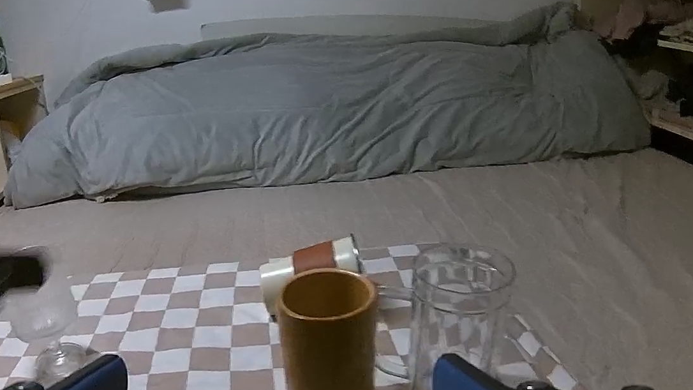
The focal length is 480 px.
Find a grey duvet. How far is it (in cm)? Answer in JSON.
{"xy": [265, 109], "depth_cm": 116.1}
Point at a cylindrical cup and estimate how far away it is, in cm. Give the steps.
Position in the image: (339, 377)
Edges: (283, 355), (374, 355)
Apparent size = 374 - 283 = 91 px
Real size ~ 6.4 cm
Distance = focal length * real size / apparent size = 480 * 6.4 / 91 = 33.8 cm
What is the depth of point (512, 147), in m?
1.15
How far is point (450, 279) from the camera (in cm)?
33.7
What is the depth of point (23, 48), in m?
1.34
